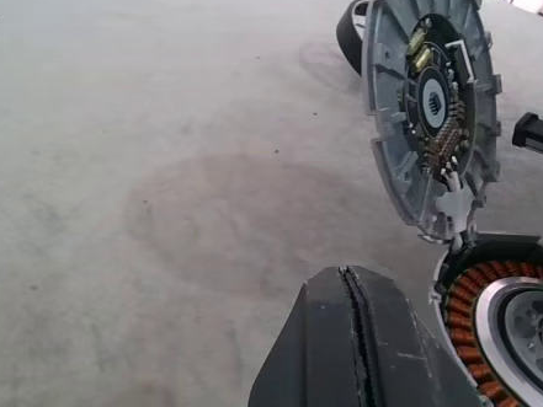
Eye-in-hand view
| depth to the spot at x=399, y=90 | 13.2 centimeters. |
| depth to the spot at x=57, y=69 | 23.1 centimeters. |
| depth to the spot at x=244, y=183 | 19.8 centimeters. |
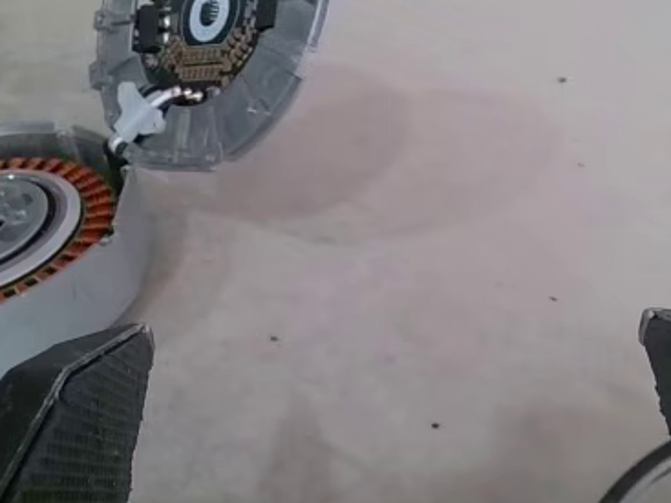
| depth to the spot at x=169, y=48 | 21.1 centimeters. |
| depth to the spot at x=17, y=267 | 17.4 centimeters. |
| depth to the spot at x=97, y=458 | 8.0 centimeters. |
